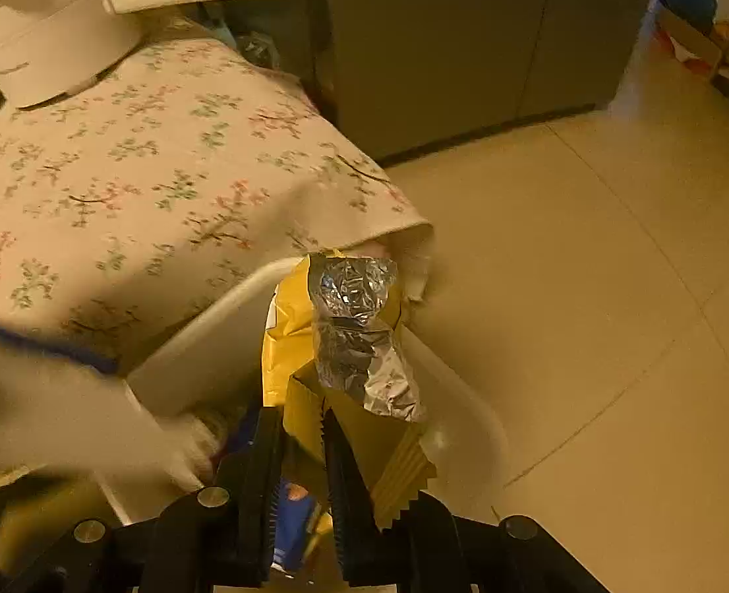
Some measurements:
distance from camera to the spot at (78, 135) - 30.5 cm
camera range to the spot at (512, 89) - 66.1 cm
range the spot at (78, 135) to the spot at (637, 299) - 84.0 cm
farther item, the spot at (637, 299) vs the spot at (526, 392) - the spot at (637, 299)
depth reading for the spot at (56, 294) - 21.4 cm
the spot at (507, 328) depth from viewpoint - 56.8 cm
camera-to-spot at (480, 454) distance - 24.5 cm
